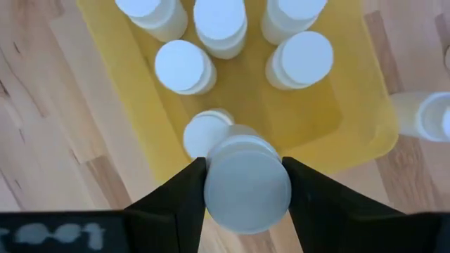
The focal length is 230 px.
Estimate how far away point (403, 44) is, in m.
0.217
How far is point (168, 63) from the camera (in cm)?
16.1
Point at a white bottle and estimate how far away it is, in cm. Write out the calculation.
Location: (219, 14)
Opposite edges: (196, 29), (246, 29)
Size in pixels = 246 − 196 = 50 px
Actual size ≈ 3.6 cm
Depth = focal length × actual size / size in pixels = 230 × 3.6 / 50 = 16.6 cm
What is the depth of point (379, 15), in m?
0.215
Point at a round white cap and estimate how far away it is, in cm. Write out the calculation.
Location: (180, 63)
Opposite edges: (168, 88), (189, 42)
Size in pixels = √((189 − 168)² + (88 − 42)²) = 51 px
Actual size ≈ 3.5 cm
Depth = focal length × actual size / size in pixels = 230 × 3.5 / 51 = 15.8 cm
